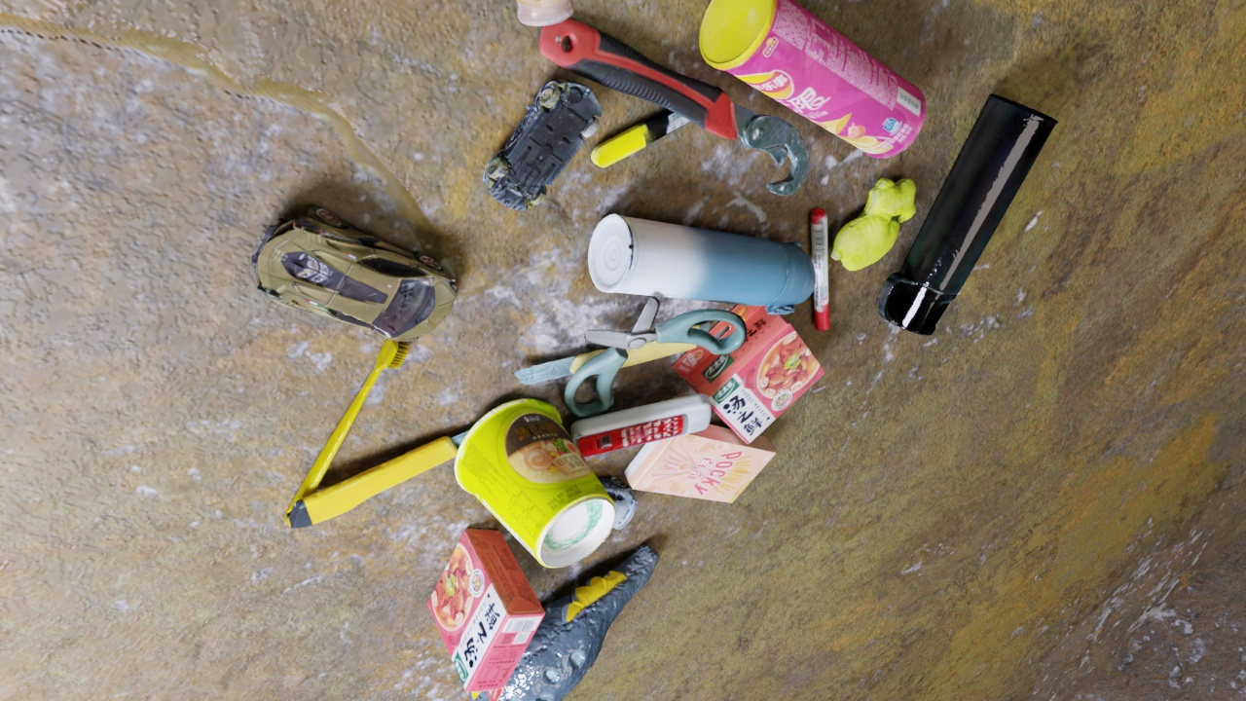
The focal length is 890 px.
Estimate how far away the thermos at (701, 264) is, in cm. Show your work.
Edges: (587, 248), (813, 286)
Physical span parallel to the image plane ~ 20.0 cm
Span in pixels = sqrt((813 - 587)**2 + (286 - 248)**2) = 229 px
Distance = focal length * physical span / span in pixels = 890 * 20.0 / 229 = 77.7 cm
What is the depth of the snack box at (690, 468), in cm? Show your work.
Edges: (638, 451), (763, 469)
Physical span parallel to the image plane ~ 13.4 cm
Span in pixels = sqrt((763 - 638)**2 + (469 - 451)**2) = 126 px
Distance = focal length * physical span / span in pixels = 890 * 13.4 / 126 = 94.7 cm
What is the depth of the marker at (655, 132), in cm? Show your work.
Edges: (589, 158), (704, 107)
Physical span parallel to the image plane ~ 9.9 cm
Span in pixels = sqrt((704 - 589)**2 + (158 - 107)**2) = 126 px
Distance = focal length * physical span / span in pixels = 890 * 9.9 / 126 = 69.9 cm
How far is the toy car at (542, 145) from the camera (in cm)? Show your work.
Edges: (585, 86), (501, 204)
Physical span parallel to the image plane ~ 10.6 cm
Span in pixels = sqrt((585 - 501)**2 + (204 - 86)**2) = 145 px
Distance = focal length * physical span / span in pixels = 890 * 10.6 / 145 = 65.1 cm
